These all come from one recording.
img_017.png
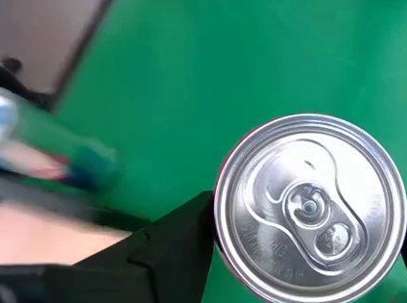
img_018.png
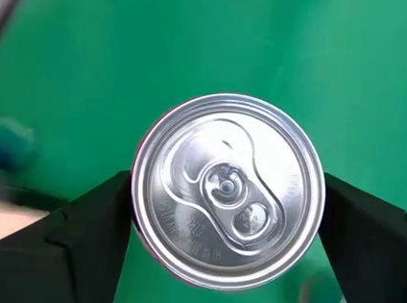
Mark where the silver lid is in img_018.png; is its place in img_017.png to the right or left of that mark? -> right
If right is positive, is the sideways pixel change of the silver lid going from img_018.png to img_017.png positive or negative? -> positive
